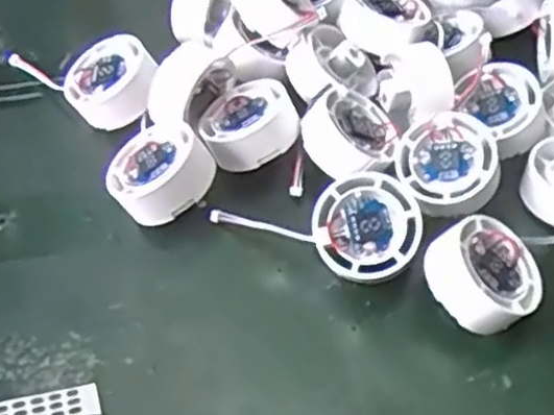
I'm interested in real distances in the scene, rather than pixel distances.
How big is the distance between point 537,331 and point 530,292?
0.026 m

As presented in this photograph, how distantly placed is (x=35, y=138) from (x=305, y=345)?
0.208 meters

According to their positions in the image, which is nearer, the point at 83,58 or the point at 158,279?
the point at 158,279

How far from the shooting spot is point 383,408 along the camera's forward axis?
1.174ft

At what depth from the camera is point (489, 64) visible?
46.0cm

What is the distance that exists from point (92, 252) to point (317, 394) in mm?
140

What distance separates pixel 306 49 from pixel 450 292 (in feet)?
0.588

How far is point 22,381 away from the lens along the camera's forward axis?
35.8 cm

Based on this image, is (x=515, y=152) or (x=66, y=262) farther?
(x=515, y=152)

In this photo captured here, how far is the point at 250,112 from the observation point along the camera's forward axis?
1.444 feet

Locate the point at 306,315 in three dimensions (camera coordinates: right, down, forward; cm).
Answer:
(1.5, 5.4, 38.8)

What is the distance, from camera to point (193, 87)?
16.72 inches

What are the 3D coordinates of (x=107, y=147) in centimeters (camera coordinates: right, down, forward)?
(-9.9, -3.5, 45.3)

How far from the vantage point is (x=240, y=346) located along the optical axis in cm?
37.4

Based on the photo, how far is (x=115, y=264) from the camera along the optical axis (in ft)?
1.326

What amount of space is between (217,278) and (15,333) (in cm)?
10.2

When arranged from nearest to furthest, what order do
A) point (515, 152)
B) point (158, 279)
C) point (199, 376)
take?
1. point (199, 376)
2. point (158, 279)
3. point (515, 152)

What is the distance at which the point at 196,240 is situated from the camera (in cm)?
41.8

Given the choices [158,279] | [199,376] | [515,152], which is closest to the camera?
[199,376]

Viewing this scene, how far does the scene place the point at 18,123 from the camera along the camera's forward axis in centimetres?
46.8

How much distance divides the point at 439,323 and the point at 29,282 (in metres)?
0.209

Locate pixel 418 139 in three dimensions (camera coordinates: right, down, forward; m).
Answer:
(0.079, -0.038, 0.429)

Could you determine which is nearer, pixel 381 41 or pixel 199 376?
pixel 199 376
